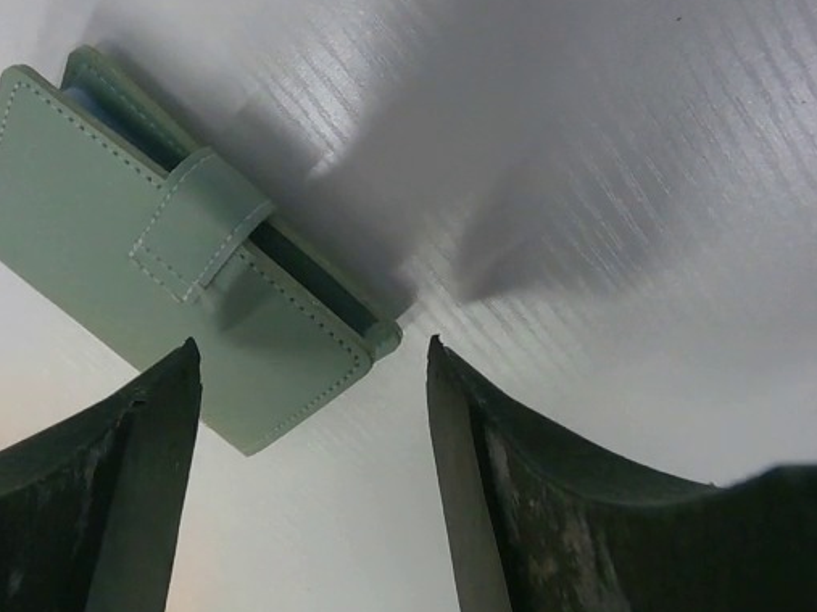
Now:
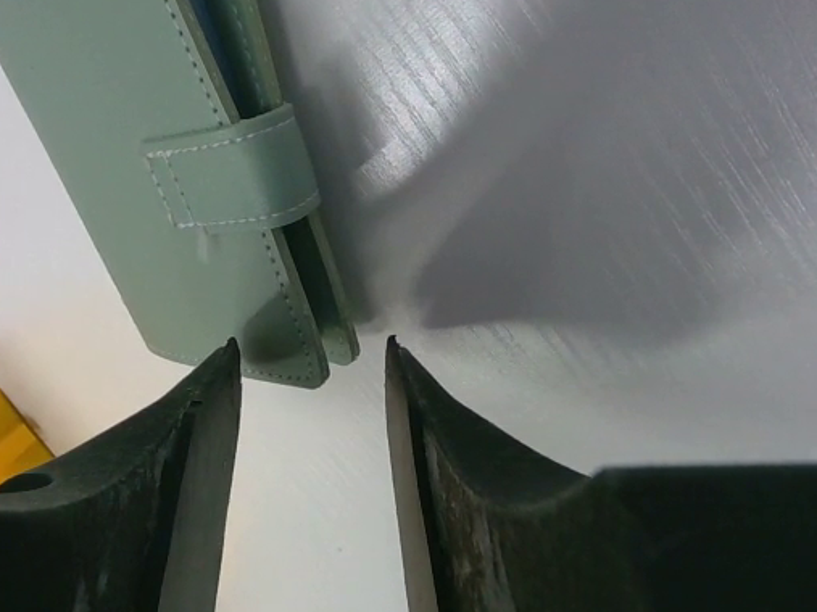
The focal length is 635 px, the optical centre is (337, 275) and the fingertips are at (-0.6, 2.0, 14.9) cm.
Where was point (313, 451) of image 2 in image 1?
[279, 496]
